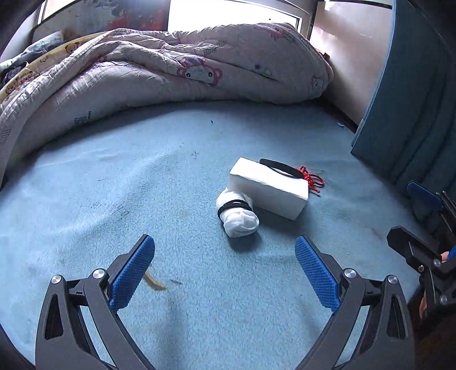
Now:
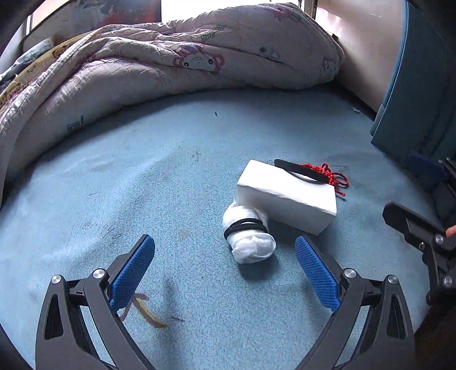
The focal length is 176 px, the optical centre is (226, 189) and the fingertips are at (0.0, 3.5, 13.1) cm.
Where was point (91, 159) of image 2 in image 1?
[98, 151]
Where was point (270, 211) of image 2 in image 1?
[255, 197]
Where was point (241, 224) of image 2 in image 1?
[232, 203]
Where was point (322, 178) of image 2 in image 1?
[298, 174]
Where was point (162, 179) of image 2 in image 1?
[165, 171]
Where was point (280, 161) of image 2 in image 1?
[264, 160]
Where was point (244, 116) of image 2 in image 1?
[237, 124]
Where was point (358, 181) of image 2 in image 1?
[334, 183]
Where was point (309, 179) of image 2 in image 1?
[287, 174]
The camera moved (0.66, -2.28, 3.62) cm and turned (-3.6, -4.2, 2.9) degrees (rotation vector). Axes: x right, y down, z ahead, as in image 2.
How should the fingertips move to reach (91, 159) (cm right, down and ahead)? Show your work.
Same point in image 1: (98, 151)
Lens distortion: too large to triangulate
Estimated depth ≈ 20.5 cm
Right of the camera ≈ -20.2 cm
Down from the camera ≈ -4.6 cm
Offset = (right, down, depth) - fingertips = (-20.2, -4.6, 20.5) - (0.0, 3.5, 13.1) = (-20.2, -8.1, 7.4) cm
Between the fingers? no
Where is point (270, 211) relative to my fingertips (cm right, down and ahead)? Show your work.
Same point in image 1: (255, 197)
Lens distortion: small
Corrected for the turn = (255, 197) rotated by (3.6, 4.2, -2.9) degrees = (269, 184)
Disparity in y = 184 - 211 = -27 px
Pixels from centre = 184 - 189 = -5 px
Depth = (focal length · move down - pixels from centre · move ahead) / disparity = (176 · (-2.28) - (-5) · 3.62) / (-27) = (-401.28 - (-18.1)) / (-27) = -383.18 / (-27) = 14.2 cm
Right of the camera ≈ 3.7 cm
Down from the camera ≈ 1.8 cm
Offset = (right, down, depth) - fingertips = (3.7, 1.8, 14.2) - (0.0, 3.5, 13.1) = (3.7, -1.7, 1.1) cm
Between the fingers? maybe
